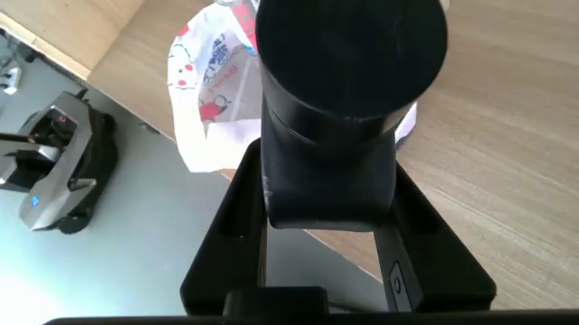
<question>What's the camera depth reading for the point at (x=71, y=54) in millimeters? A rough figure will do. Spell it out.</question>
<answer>six hundred nineteen millimetres</answer>
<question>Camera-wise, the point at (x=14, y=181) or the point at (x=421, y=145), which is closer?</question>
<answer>the point at (x=421, y=145)</answer>
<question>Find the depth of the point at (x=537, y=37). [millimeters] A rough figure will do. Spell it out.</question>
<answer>four hundred two millimetres</answer>
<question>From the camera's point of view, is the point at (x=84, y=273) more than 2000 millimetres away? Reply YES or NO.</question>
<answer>NO</answer>
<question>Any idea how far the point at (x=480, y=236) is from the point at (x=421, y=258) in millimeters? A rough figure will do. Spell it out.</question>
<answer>three hundred forty-seven millimetres</answer>
